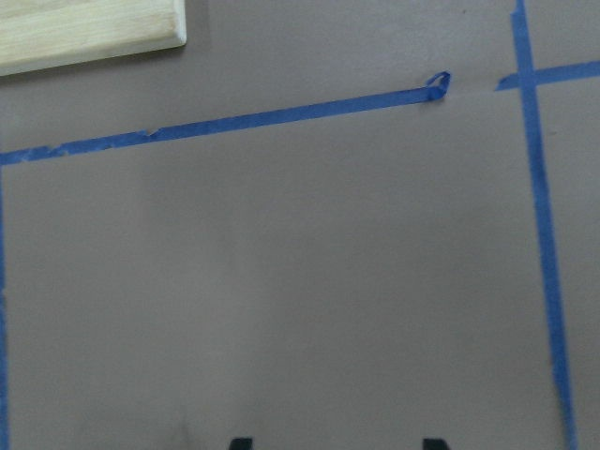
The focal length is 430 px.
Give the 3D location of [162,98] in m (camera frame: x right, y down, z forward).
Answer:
(-0.103, -0.092, 0.321)

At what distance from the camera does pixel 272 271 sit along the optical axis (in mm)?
304

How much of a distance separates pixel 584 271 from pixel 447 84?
149mm

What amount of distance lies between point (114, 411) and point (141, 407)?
0.068 ft

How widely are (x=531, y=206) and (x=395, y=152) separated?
9.4cm

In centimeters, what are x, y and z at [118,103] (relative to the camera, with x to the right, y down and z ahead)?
(-13.7, -9.0, 32.6)

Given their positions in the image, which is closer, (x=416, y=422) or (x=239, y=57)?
(x=416, y=422)

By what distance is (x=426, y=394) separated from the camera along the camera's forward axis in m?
0.28

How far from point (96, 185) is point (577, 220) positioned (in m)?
0.34

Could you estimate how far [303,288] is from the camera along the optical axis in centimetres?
30.0

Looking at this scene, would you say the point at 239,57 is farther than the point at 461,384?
Yes

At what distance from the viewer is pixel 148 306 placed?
315 millimetres

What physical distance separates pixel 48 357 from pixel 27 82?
0.21 meters

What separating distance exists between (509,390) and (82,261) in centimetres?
31.2

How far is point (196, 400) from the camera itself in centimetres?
30.7

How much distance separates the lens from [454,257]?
11.27 inches

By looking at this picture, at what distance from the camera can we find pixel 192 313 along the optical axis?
0.31m

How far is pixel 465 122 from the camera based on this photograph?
289mm

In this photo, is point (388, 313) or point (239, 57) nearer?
point (388, 313)

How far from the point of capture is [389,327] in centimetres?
29.0

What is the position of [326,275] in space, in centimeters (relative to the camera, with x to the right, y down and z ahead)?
(1.8, 3.5, 29.8)
